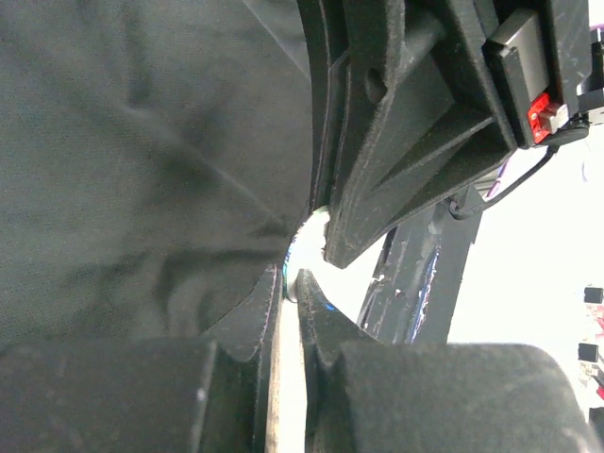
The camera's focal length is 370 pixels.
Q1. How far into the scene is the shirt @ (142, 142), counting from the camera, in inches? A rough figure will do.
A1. roughly 8 inches

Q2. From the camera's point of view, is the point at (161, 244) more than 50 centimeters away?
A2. no

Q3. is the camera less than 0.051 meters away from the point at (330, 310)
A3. no

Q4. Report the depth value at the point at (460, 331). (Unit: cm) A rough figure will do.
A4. roughly 41 centimeters

